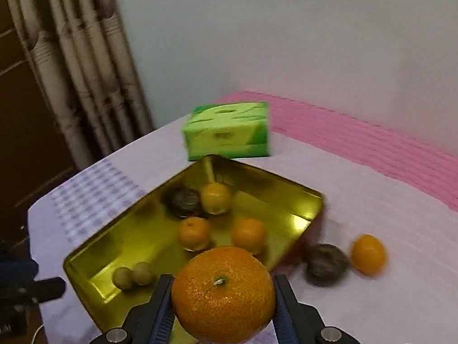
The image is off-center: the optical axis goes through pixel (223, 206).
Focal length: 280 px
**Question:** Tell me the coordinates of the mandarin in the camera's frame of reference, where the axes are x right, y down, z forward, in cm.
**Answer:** (0.1, 2.9, 9.1)

